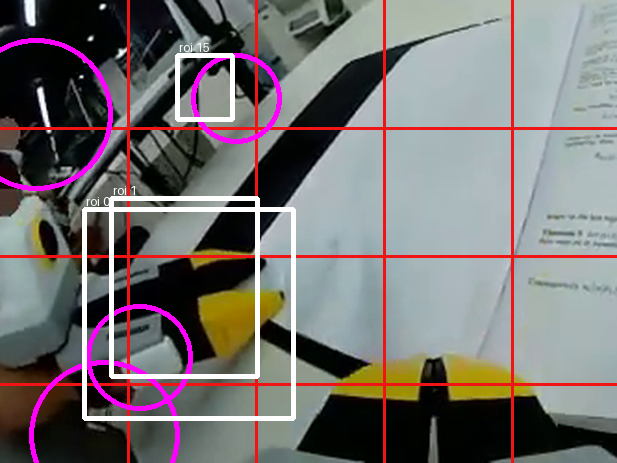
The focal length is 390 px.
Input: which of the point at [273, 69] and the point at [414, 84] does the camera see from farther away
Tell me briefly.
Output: It would be the point at [273, 69].
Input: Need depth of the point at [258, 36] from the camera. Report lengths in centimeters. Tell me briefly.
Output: About 379 cm.
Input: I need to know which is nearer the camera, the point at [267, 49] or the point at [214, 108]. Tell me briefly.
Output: The point at [214, 108] is closer to the camera.
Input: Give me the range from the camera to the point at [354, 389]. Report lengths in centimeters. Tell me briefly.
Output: Roughly 9 cm from the viewpoint.
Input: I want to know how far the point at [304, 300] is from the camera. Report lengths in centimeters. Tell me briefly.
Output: Its depth is about 20 cm.
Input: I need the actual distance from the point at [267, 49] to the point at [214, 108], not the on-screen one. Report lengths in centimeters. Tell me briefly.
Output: Approximately 216 cm.
